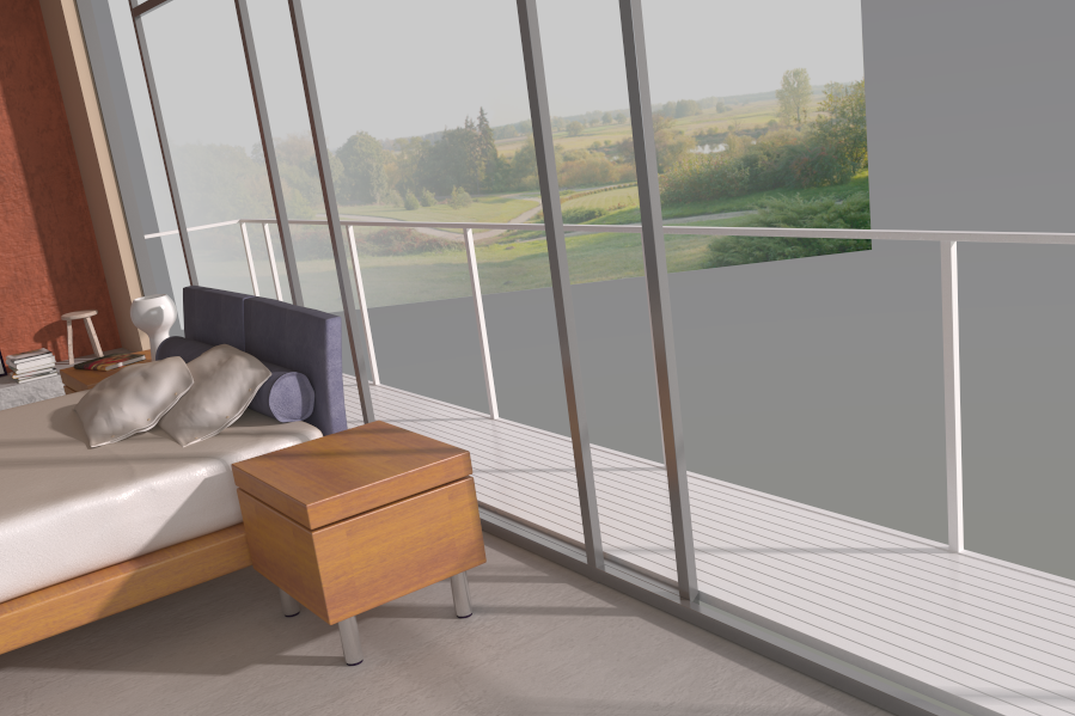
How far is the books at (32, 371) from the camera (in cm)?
717.9
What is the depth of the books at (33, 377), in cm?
719.6
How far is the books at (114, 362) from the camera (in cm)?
561.1
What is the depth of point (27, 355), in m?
7.154
